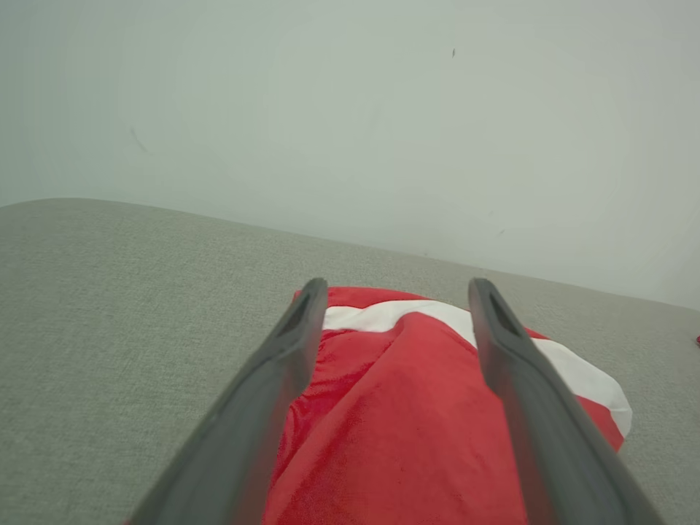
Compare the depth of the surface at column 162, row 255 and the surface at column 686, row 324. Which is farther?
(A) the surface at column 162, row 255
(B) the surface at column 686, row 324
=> B
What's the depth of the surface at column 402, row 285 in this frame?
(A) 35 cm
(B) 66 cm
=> A
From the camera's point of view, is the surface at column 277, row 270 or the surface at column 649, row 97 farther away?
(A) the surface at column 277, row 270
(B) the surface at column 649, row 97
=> B
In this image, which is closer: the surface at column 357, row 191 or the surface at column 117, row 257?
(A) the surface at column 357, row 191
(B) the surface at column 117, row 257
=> B
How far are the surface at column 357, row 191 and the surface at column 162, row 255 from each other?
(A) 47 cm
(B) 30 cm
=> B
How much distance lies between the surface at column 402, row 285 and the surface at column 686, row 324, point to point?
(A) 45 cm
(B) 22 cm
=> A
